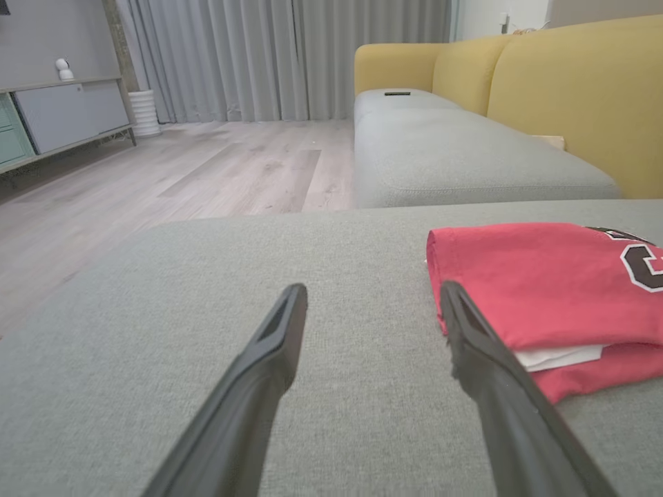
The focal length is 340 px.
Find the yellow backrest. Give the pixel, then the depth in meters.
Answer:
[621,104], 0.715 meters

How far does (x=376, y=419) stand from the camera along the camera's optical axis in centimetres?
19.9

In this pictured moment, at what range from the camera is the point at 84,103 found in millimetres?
2300

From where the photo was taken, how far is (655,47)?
0.63 metres

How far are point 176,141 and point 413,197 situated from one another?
2.83 m

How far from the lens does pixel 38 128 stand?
77.13 inches

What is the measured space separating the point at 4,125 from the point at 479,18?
3020 millimetres

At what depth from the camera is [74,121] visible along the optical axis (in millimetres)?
2219

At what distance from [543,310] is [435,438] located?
12.0 centimetres

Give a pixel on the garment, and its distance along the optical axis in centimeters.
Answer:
(550, 283), 23.9 centimeters

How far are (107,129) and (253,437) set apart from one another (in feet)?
9.98

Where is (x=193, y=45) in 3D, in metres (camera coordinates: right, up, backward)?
(-1.360, 2.013, -3.527)

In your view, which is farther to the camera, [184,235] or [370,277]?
[184,235]

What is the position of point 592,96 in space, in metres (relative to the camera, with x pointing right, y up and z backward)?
(0.690, 0.409, -0.819)

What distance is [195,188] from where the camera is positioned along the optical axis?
182.6 cm

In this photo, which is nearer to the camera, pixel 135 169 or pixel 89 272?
pixel 89 272

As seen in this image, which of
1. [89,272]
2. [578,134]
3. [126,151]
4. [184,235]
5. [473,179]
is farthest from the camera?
[126,151]

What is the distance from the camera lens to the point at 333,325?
0.27 metres

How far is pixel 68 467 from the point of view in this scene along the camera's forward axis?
0.646 ft
